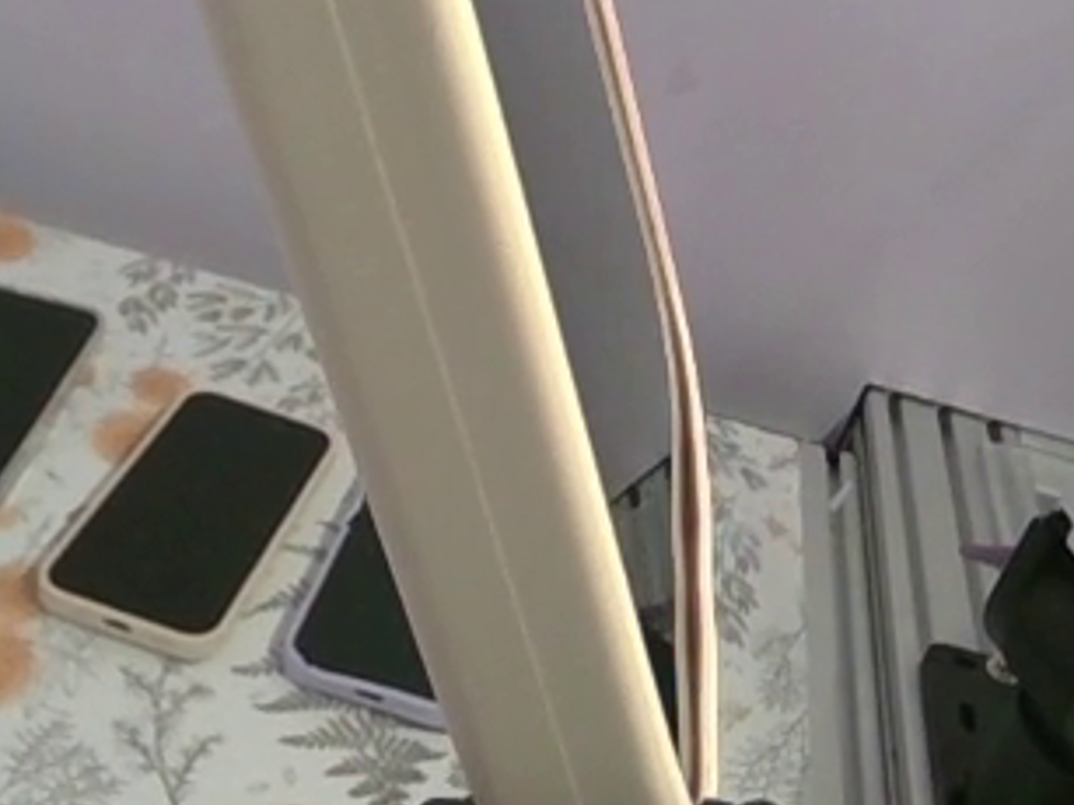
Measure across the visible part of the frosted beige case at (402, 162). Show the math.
Actual size ≈ 1.1 cm
Opposite edges: (273, 206), (502, 129)
Size in pixels = √((502 − 273)² + (206 − 129)²) = 242 px
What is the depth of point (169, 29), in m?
0.789
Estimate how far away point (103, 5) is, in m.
0.788
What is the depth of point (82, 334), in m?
0.713
